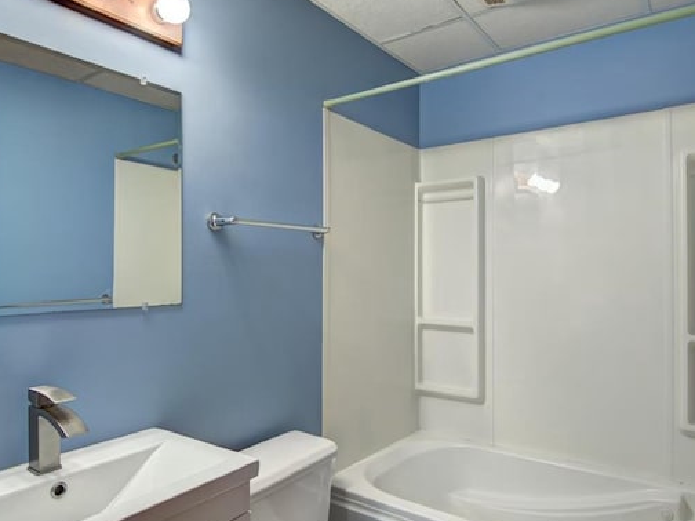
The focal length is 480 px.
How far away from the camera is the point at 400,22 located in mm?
2128

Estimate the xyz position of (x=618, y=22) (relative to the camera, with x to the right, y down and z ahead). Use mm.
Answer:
(1191, -1045, 2103)

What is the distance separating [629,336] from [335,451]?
137 centimetres

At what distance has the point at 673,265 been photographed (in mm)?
1977

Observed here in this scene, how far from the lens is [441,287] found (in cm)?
260

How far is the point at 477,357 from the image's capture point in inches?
96.3

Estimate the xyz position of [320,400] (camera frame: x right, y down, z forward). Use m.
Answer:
(-0.11, 0.58, 2.01)

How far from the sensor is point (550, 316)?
2.28m

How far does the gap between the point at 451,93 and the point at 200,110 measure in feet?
5.07

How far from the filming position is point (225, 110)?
1631 millimetres

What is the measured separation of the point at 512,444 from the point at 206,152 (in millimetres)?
1974

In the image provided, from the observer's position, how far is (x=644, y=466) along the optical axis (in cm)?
204

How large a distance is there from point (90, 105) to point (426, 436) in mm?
2157

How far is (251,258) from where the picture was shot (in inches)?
67.4

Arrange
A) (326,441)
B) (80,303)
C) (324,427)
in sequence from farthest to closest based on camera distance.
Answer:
(324,427)
(326,441)
(80,303)

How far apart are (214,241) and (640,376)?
1844mm

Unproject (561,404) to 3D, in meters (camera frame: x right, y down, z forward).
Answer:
(1.01, 0.68, 2.25)

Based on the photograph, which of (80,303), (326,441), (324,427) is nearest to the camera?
(80,303)

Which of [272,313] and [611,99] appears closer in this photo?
[272,313]

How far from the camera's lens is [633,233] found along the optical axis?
2076 mm

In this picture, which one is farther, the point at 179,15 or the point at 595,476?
the point at 595,476

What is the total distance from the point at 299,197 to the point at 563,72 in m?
1.42

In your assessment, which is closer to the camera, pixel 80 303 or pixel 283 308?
pixel 80 303
